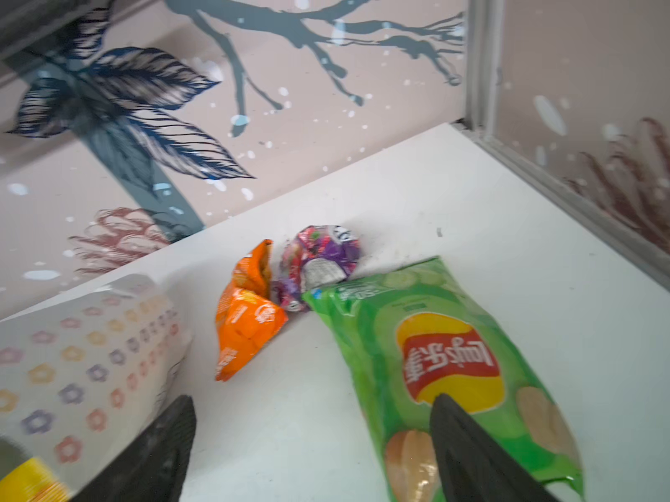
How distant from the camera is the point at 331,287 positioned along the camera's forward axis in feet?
0.964

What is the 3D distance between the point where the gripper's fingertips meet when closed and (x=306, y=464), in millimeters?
217

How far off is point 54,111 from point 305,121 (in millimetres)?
394

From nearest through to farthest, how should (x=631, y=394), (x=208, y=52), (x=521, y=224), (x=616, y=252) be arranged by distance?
(x=631, y=394)
(x=616, y=252)
(x=521, y=224)
(x=208, y=52)

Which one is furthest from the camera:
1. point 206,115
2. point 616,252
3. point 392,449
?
point 206,115

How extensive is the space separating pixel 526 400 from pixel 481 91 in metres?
0.493

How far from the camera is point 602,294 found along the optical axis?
0.955 ft

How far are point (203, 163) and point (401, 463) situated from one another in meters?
0.511

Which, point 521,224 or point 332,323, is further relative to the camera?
point 521,224

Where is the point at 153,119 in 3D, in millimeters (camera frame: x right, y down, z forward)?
(-302, -204, 438)

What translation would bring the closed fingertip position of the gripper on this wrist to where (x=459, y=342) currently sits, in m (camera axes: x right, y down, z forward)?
(0.099, 0.014, 0.124)

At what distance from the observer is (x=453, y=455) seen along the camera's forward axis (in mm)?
85

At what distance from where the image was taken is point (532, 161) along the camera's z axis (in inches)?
18.93

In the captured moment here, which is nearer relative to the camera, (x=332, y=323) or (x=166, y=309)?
(x=332, y=323)

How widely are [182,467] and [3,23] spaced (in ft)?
1.254

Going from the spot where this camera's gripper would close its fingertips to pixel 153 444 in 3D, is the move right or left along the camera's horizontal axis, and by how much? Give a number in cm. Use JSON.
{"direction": "left", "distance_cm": 3.9}

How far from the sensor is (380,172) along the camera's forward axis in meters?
0.509

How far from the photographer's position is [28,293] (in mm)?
571

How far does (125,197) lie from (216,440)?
0.446 meters

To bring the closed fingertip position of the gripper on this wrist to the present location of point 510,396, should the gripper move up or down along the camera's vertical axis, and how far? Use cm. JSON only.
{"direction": "down", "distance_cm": 3.8}

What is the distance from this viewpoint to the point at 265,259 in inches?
14.03

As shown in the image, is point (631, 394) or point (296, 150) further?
point (296, 150)

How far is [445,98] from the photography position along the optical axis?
533mm

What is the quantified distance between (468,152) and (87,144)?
2.069 feet

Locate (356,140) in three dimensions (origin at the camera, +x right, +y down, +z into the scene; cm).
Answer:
(3.9, -19.9, 54.6)

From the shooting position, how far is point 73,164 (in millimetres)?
448

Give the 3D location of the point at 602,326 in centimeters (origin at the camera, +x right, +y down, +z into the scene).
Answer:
(23.8, 6.3, 27.5)
